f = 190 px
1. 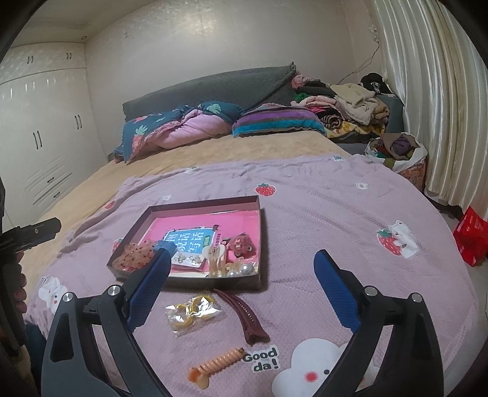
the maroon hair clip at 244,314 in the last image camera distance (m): 0.214
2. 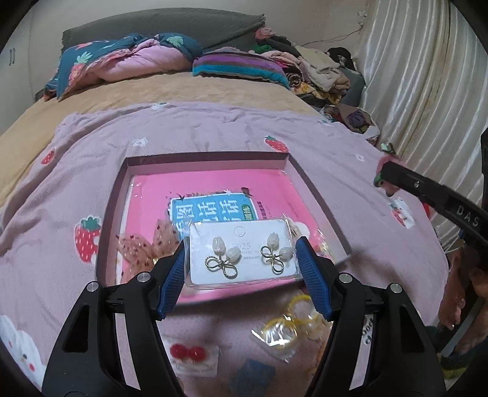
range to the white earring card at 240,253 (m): 0.105
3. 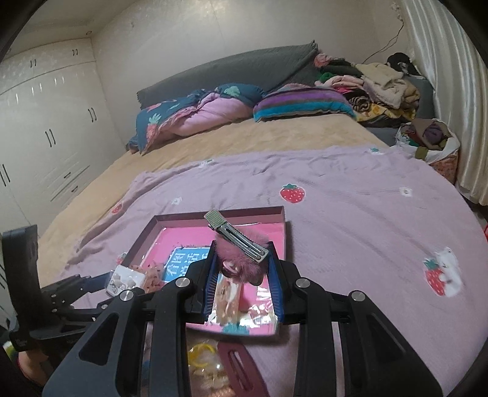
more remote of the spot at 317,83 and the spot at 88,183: spot at 88,183
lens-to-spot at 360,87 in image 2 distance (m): 1.369
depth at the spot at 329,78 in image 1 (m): 1.714
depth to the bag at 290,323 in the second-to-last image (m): 0.158
